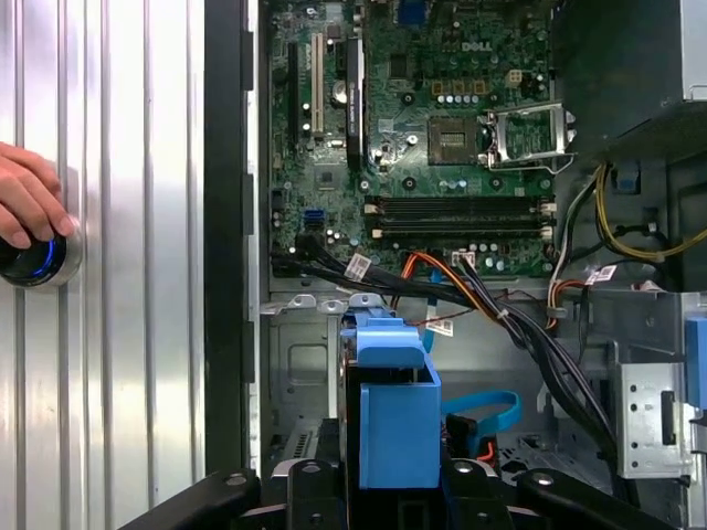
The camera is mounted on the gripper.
Would you say point [657, 398] or the round knob near [40, 260] is farther from the camera?
Checking point [657, 398] against the round knob near [40, 260], the farther from the camera turns out to be the round knob near [40, 260].
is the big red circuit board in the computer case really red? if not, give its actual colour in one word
green
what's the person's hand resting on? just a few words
a round black knob
How far into the scene is point [40, 264], counting from the camera?
Looking through the camera, point [40, 264] is about 14.3 inches away.
Depth to the point near [392, 413], please.
Relative to the camera, the point near [392, 413] sits at a depth of 4.5 inches.
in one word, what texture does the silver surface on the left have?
grooved
